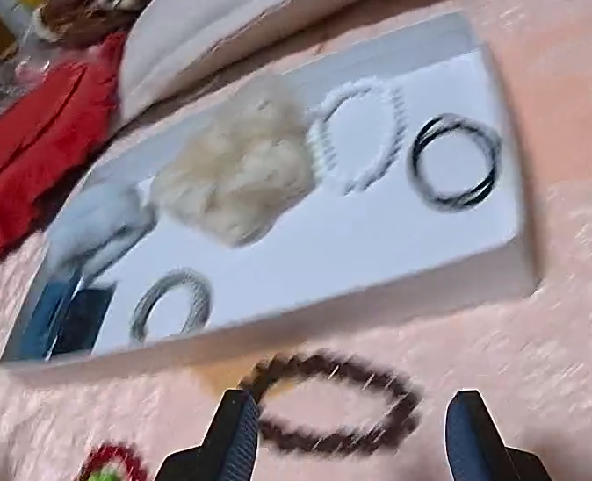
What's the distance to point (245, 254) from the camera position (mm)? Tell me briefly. From where the picture was taken, point (245, 254) is about 312 mm away.
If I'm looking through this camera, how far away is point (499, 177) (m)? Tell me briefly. In this image, the depth of point (499, 177) is roughly 0.251 m.
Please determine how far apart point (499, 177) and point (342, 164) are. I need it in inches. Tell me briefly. A straight line from point (499, 177) to point (342, 164) would be 4.0 in long.
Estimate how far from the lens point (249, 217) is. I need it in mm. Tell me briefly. The depth of point (249, 217) is 308 mm.
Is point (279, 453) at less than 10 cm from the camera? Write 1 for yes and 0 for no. 0
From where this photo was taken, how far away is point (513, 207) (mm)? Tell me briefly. Point (513, 207) sits 233 mm from the camera.
